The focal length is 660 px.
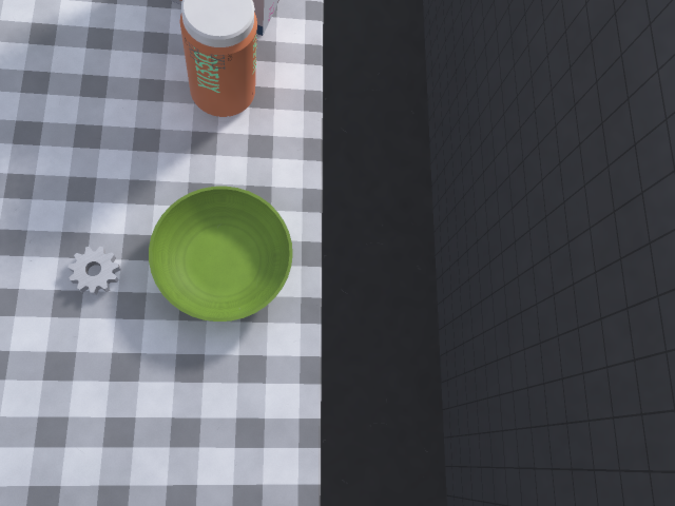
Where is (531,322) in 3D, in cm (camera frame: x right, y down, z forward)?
(26.1, 9.3, 89.4)

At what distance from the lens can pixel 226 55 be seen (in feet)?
1.844

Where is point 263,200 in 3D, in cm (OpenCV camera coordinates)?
(-6.9, -4.8, 61.4)

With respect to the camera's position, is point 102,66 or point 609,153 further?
point 609,153

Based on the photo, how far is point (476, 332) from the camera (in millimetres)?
1109

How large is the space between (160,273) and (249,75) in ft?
0.655

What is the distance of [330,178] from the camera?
139.7cm

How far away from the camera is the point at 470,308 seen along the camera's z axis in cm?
114.1

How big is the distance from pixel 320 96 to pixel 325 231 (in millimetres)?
681

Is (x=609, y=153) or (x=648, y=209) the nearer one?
(x=648, y=209)

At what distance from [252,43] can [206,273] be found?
0.688 feet

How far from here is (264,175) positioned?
65.4 centimetres

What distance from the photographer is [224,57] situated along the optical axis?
0.564 metres

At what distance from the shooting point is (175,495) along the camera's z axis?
0.557m

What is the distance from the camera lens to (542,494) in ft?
2.756

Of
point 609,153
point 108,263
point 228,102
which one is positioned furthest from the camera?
point 609,153

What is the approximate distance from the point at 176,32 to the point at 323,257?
0.709 metres

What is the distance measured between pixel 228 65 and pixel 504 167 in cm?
55.8

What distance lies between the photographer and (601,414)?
707 mm

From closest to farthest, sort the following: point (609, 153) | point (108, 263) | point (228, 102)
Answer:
point (108, 263), point (228, 102), point (609, 153)

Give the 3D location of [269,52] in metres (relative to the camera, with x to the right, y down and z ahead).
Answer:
(-0.072, -0.211, 0.697)

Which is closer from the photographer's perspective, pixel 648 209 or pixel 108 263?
pixel 108 263

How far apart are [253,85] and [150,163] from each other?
0.126 m
